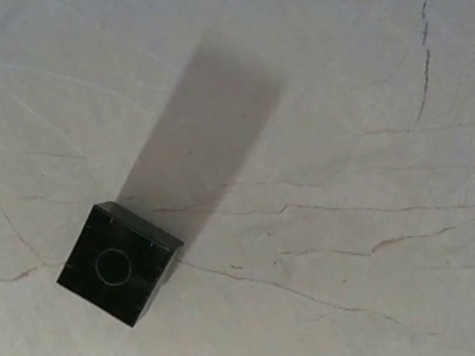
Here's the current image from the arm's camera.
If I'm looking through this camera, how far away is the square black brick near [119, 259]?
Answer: Approx. 19.6 cm.
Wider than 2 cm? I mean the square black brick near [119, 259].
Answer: Yes.
